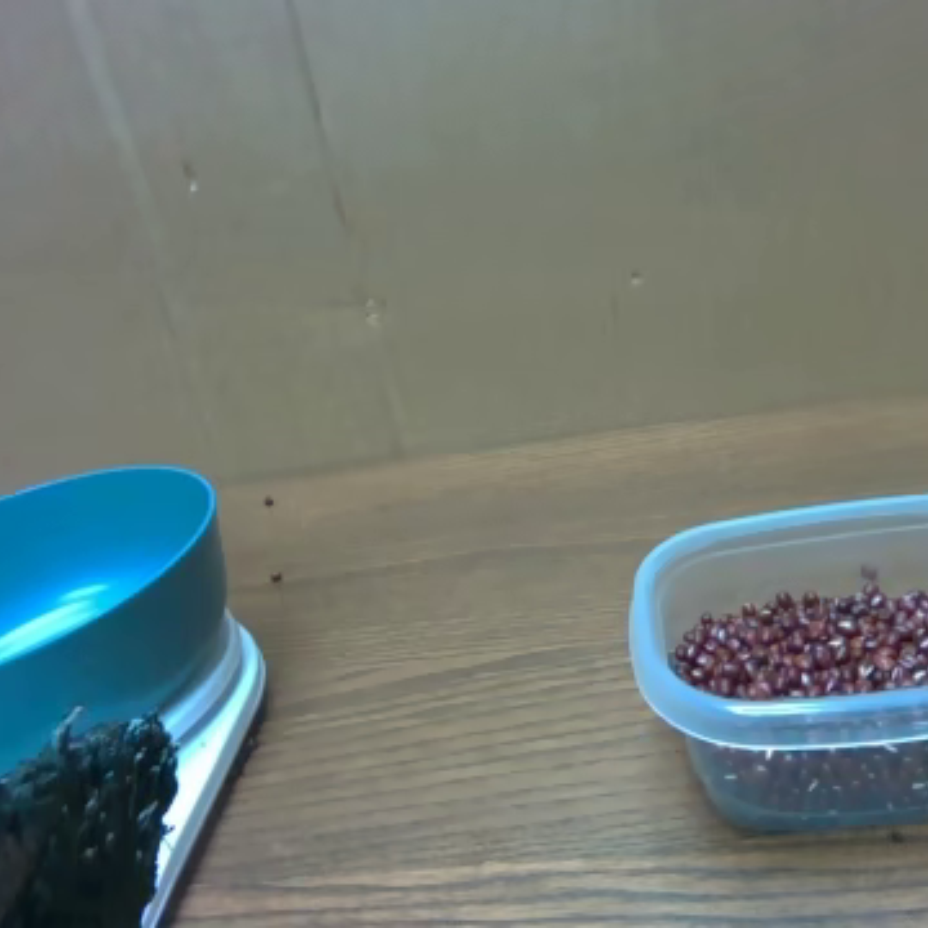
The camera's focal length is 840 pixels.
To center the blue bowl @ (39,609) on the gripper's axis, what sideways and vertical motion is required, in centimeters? Go 27.4 centimeters left and 16.8 centimeters down.
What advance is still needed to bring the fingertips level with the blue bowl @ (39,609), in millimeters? About 272 millimeters, forward only.
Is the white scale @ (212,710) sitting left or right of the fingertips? I'd say left.
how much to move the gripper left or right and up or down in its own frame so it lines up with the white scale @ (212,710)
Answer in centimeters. Go 16.4 centimeters left and 17.8 centimeters down.
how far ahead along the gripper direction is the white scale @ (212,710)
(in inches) 8.3 inches forward.
